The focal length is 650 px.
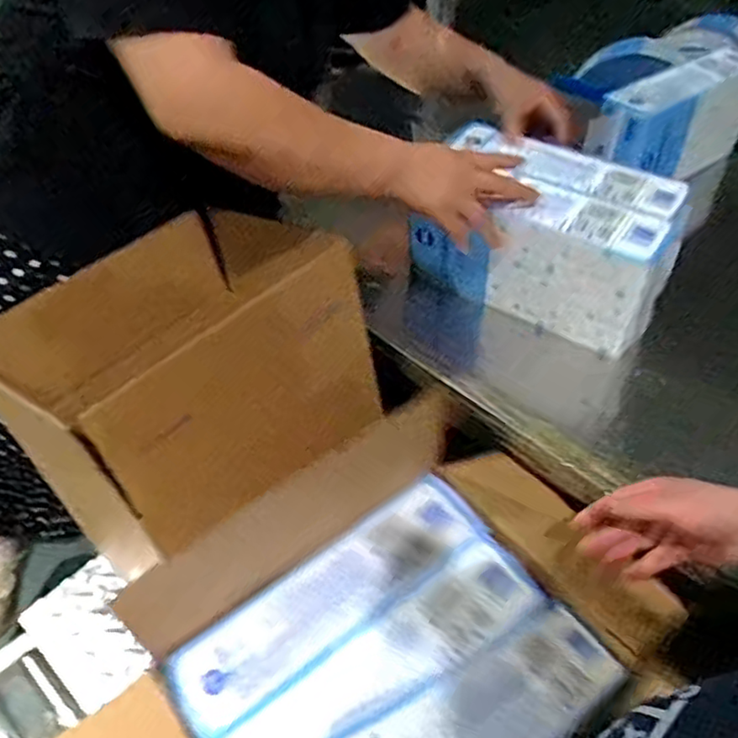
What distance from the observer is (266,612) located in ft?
2.001

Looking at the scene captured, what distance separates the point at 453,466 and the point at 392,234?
333 mm

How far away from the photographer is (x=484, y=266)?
2.726 ft

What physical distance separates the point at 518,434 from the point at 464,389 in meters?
0.087

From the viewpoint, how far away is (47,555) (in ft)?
4.188

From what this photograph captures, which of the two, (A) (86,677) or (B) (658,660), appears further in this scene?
(A) (86,677)

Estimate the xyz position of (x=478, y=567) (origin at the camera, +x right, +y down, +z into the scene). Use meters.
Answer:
(0.106, 0.192, 0.631)

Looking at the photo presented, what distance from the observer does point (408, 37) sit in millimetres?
1036

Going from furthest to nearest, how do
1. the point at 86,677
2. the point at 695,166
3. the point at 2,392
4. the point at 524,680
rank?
1. the point at 695,166
2. the point at 86,677
3. the point at 2,392
4. the point at 524,680

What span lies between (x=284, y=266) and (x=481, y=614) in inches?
20.46

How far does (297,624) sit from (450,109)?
843 millimetres

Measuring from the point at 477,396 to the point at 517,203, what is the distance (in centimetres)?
23.2

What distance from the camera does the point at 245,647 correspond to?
0.595m

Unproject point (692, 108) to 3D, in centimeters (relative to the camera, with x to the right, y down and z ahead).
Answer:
(51.9, -41.8, 105.1)

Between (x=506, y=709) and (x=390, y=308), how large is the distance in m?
0.558

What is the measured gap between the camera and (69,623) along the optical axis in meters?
0.943

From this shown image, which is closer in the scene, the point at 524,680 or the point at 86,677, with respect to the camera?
the point at 524,680

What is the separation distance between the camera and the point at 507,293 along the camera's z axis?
2.774 ft

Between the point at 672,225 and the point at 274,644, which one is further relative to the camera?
the point at 672,225

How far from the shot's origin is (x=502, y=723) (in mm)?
490

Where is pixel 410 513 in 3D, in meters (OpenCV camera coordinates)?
(0.043, 0.150, 0.676)

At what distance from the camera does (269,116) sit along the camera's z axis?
67.7cm

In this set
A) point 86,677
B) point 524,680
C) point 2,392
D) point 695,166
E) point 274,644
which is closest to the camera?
point 524,680
